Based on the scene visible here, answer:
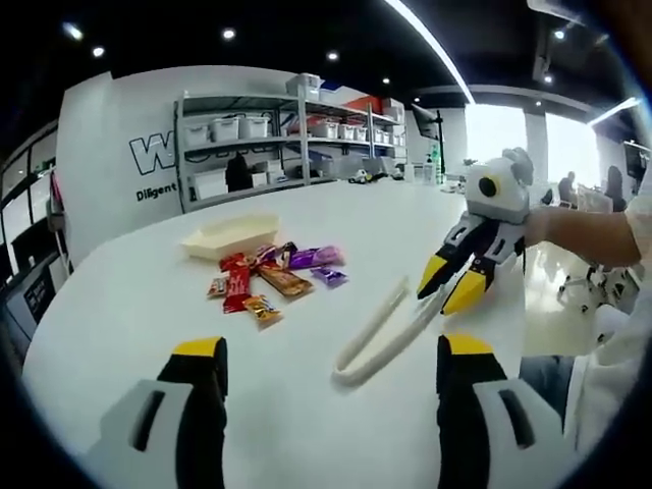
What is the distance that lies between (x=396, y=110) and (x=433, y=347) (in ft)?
17.121

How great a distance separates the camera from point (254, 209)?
2.400 feet

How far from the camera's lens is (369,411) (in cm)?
10.2

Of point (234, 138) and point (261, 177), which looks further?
point (261, 177)

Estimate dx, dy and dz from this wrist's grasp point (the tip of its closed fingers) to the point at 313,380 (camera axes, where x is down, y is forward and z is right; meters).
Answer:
(0.044, 0.004, -0.010)

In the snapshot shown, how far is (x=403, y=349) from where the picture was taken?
14.6 cm

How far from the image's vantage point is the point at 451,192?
0.895 m

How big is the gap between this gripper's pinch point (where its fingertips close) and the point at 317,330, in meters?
0.058

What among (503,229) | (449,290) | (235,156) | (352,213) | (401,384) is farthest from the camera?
(235,156)

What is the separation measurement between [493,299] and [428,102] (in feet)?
19.779

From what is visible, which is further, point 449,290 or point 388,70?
point 388,70

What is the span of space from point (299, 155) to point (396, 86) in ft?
10.047

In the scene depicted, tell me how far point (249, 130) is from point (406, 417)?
2.353 m

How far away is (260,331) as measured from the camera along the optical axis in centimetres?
17.7

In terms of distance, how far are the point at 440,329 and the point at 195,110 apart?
2.720 metres

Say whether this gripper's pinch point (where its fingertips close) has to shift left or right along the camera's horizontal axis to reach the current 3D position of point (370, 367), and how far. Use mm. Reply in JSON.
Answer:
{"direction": "right", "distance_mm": 31}

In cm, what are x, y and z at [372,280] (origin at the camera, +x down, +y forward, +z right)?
(4.2, 24.9, 4.9)

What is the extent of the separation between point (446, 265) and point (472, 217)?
7.7 centimetres

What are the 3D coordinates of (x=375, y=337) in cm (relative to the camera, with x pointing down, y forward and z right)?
(7.7, 16.4, 3.7)

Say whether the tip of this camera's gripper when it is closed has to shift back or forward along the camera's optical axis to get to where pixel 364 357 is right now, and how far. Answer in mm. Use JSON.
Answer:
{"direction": "forward", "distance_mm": 22}

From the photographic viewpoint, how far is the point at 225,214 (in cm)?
70.5

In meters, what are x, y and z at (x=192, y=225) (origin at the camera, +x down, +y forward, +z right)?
(-0.063, 0.602, -0.457)

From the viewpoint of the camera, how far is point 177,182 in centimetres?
194.7

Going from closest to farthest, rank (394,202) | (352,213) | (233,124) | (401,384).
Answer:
(401,384) → (352,213) → (394,202) → (233,124)

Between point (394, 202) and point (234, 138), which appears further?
point (234, 138)

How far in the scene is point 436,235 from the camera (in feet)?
1.211

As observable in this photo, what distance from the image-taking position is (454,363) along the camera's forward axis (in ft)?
0.216
